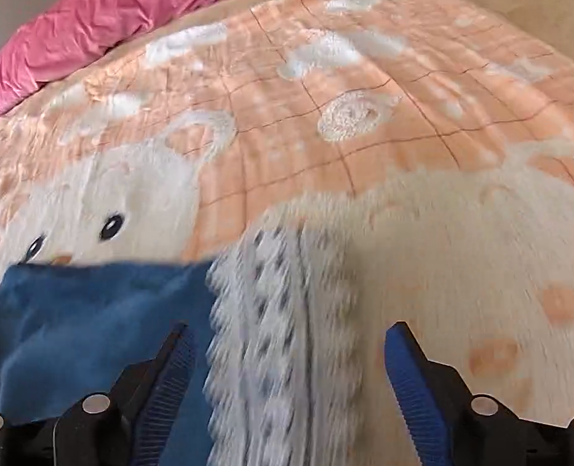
| farther from camera (the peach bear-print blanket at (411, 142) vs the point at (367, 458)) | peach bear-print blanket at (411, 142) |
| the bed at (503, 32) depth (from camera) (centimeters) | 32.0 |
